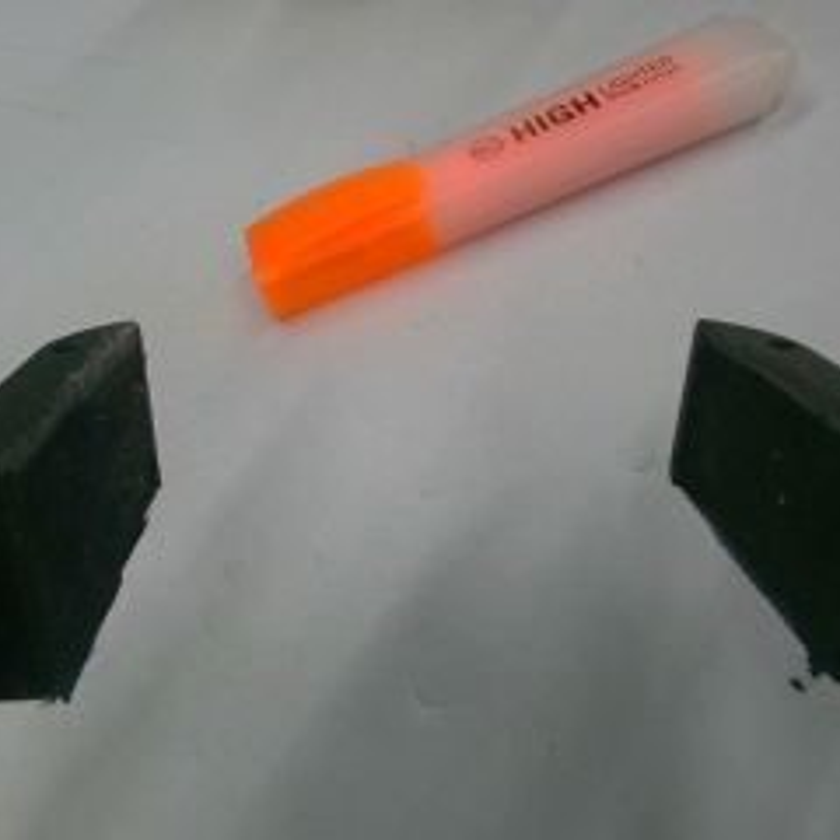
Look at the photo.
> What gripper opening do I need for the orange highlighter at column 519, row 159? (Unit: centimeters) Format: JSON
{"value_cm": 2.3}
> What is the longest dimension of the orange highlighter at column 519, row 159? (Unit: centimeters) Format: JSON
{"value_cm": 12.0}
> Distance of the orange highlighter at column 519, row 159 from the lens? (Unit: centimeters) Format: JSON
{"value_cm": 15.9}
